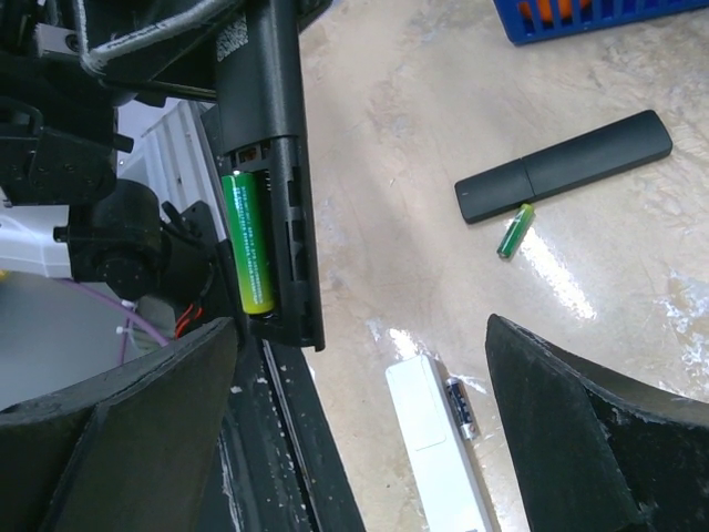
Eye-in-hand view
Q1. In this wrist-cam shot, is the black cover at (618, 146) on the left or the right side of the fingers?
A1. Right

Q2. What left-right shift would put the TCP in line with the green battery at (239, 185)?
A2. 3.5 cm to the left

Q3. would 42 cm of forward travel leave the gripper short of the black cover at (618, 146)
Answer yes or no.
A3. No

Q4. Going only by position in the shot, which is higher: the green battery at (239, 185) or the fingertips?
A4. The green battery at (239, 185)

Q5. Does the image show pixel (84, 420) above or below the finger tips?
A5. Below

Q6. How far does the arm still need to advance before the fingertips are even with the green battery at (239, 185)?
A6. 2.0 cm

